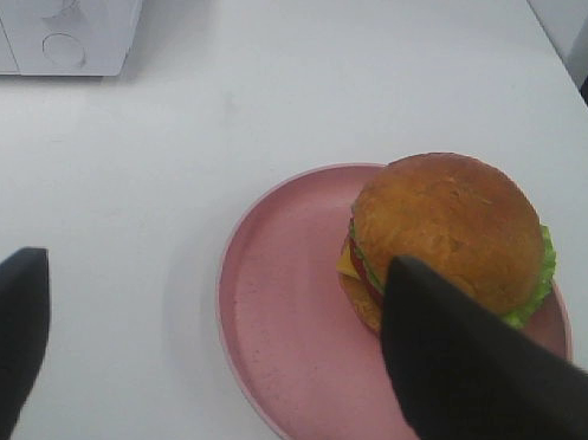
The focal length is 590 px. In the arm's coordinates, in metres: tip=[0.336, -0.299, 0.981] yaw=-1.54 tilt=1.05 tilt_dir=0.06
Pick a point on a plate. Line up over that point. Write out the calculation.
Plate: pixel (276, 315)
Where the gripper would land: below the picture
Gap right in the picture ≈ 0.029 m
Gap up in the picture ≈ 0.097 m
Picture right, in the arm's axes = (cos(yaw), sin(yaw)) = (cos(-1.54), sin(-1.54)) = (0.031, -1.000)
Picture up, in the arm's axes = (-sin(yaw), cos(yaw)) = (1.000, 0.031)
Move = gap right × picture right + gap up × picture up = 0.029 × (0.031, -1.000) + 0.097 × (1.000, 0.031) = (0.098, -0.026) m
Target = tip + move = (0.336, -0.299) + (0.098, -0.026) = (0.434, -0.325) m
Length of the move = √(0.098² + (-0.026)²) = 0.101 m
Lined up before the move (within 0.02 m)? 0.101 ≥ 0.02, so no
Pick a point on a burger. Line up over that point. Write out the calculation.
Burger: pixel (446, 231)
Where the gripper would land: below the picture
Gap right in the picture ≈ 0.109 m
Gap up in the picture ≈ 0.098 m
Picture right, in the arm's axes = (cos(yaw), sin(yaw)) = (cos(-1.54), sin(-1.54)) = (0.031, -1.000)
Picture up, in the arm's axes = (-sin(yaw), cos(yaw)) = (1.000, 0.031)
Move = gap right × picture right + gap up × picture up = 0.109 × (0.031, -1.000) + 0.098 × (1.000, 0.031) = (0.101, -0.106) m
Target = tip + move = (0.336, -0.299) + (0.101, -0.106) = (0.437, -0.405) m
Length of the move = √(0.101² + (-0.106)²) = 0.146 m
Lined up before the move (within 0.02 m)? 0.146 ≥ 0.02, so no
